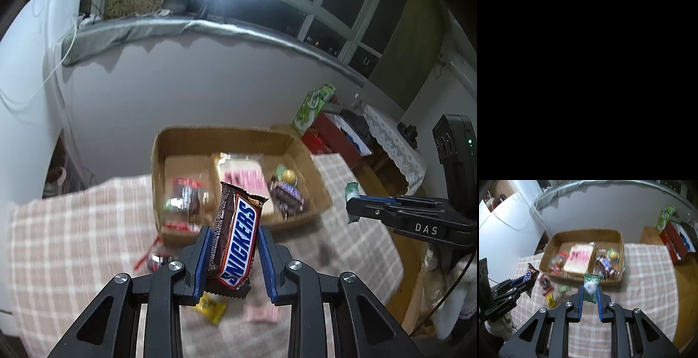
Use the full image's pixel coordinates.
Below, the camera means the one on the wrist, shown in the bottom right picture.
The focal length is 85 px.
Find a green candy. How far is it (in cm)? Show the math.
Location: (591, 288)
Edges: (588, 301), (592, 274)
Apparent size = √((592 − 588)² + (301 − 274)²) = 27 px
Actual size ≈ 4.2 cm
Distance = focal length × actual size / apparent size = 85 × 4.2 / 27 = 13.2 cm
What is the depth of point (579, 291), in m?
0.101
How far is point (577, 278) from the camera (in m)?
0.206
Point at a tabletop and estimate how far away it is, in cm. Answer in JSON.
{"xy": [643, 275], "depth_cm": 22.7}
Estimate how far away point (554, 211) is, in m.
0.545
